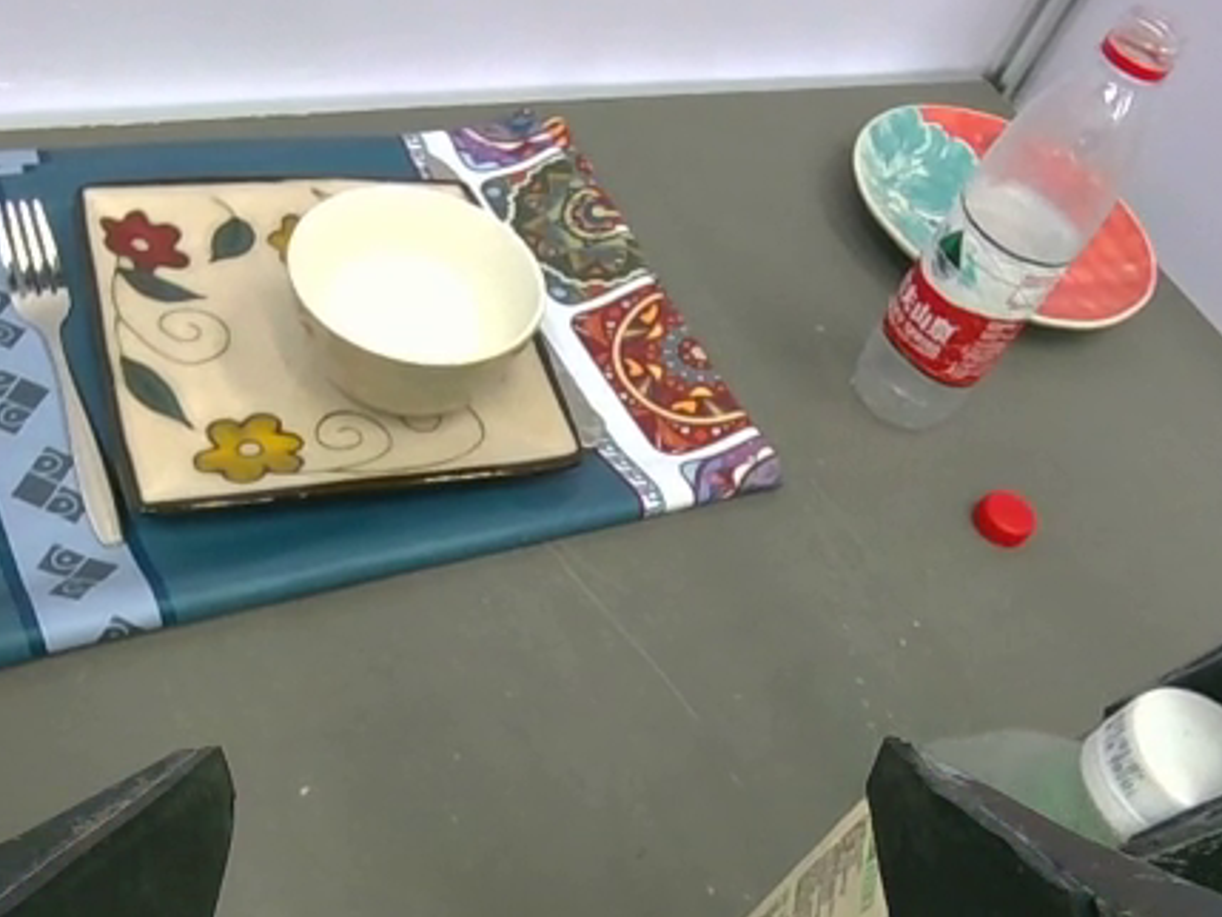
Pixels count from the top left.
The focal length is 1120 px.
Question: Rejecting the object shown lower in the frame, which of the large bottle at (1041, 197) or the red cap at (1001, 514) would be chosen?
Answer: The large bottle

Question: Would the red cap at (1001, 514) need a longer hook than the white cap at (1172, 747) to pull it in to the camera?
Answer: Yes

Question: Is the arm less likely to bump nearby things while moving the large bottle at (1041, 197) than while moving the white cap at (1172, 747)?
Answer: No

